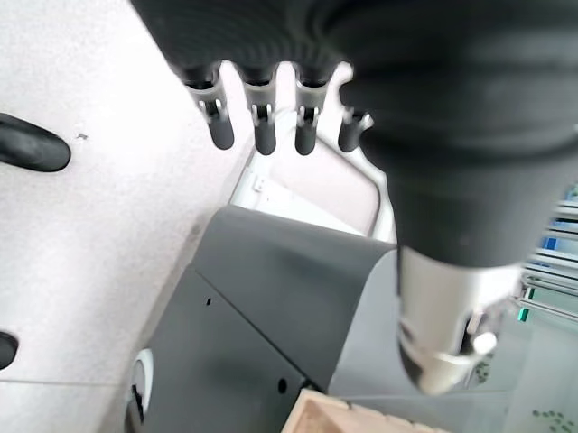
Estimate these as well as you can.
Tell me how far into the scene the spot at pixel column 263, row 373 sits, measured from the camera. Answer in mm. 257 millimeters
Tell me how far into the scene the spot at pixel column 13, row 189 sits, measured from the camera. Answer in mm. 392 millimeters
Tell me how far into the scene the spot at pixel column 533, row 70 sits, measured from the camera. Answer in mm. 41 millimeters
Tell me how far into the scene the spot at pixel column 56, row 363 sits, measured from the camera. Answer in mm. 438 millimeters
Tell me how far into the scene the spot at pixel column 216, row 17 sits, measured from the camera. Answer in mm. 62 millimeters
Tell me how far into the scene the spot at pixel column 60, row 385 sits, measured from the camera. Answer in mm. 443 millimeters
